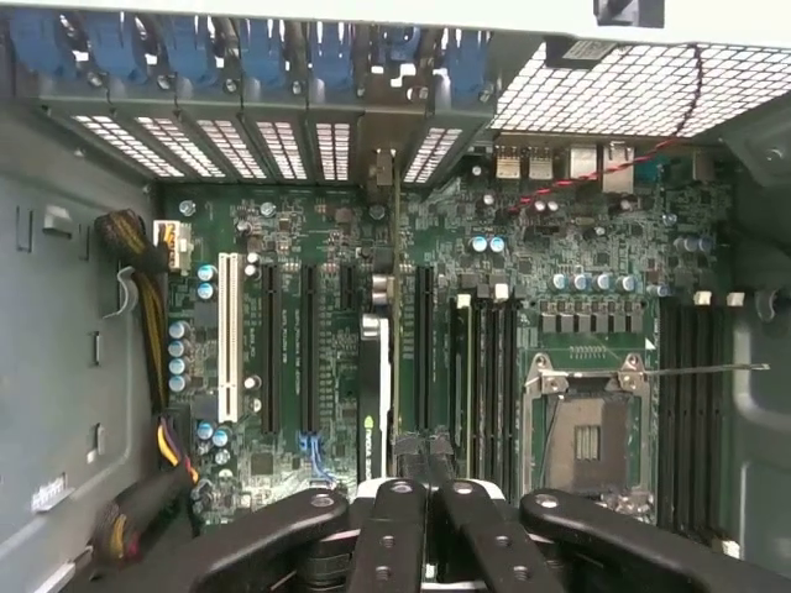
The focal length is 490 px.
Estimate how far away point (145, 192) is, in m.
0.242
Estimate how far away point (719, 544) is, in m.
0.271
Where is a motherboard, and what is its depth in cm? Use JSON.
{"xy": [517, 299], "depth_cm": 25.8}
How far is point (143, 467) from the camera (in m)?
0.240
